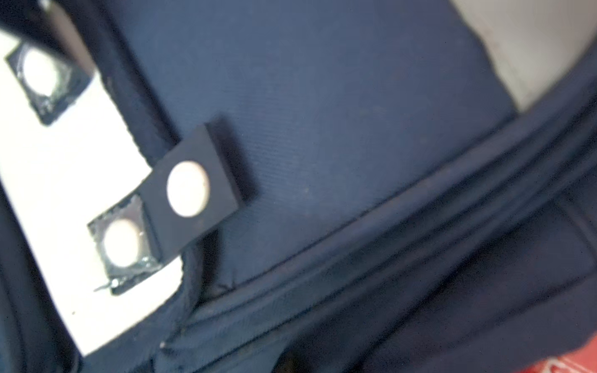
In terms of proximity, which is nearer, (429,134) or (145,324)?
(429,134)

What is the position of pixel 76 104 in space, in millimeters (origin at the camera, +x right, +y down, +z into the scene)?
(-76, -27, 107)

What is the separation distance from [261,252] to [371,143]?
0.04 metres

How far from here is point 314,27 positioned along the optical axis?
75mm

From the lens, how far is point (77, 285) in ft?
0.35

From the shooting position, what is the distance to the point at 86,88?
10.6 cm

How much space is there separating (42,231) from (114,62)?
0.206 ft

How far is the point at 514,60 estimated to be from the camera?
56mm

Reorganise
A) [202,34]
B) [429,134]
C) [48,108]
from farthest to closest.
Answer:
1. [48,108]
2. [202,34]
3. [429,134]

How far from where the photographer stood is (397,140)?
0.07 meters

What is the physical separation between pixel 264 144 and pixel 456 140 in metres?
0.05

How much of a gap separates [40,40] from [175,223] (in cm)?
6.9

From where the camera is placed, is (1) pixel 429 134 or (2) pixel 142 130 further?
(2) pixel 142 130

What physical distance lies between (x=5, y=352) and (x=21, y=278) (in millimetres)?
22

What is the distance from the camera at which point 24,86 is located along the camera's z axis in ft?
0.36

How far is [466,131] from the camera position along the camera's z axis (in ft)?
0.19

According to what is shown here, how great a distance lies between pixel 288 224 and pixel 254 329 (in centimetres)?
3.8

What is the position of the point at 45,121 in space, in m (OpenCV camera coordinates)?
(-0.090, -0.022, 0.112)

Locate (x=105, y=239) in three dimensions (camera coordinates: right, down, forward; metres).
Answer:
(-0.062, 0.016, 0.099)

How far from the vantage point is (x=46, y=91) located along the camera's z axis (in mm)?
108

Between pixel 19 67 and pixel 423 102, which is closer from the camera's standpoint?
pixel 423 102

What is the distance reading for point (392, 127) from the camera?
6.6 centimetres

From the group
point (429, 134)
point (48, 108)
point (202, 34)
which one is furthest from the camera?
point (48, 108)
